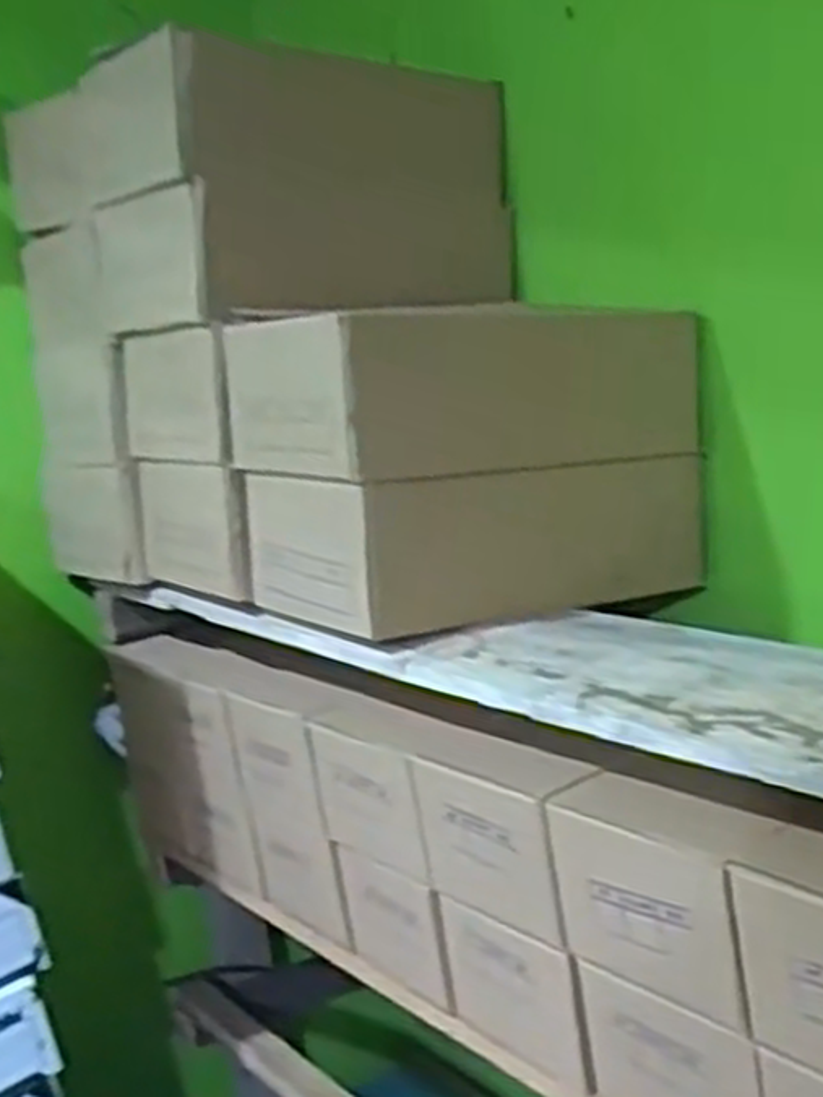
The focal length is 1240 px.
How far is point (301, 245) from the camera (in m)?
1.046
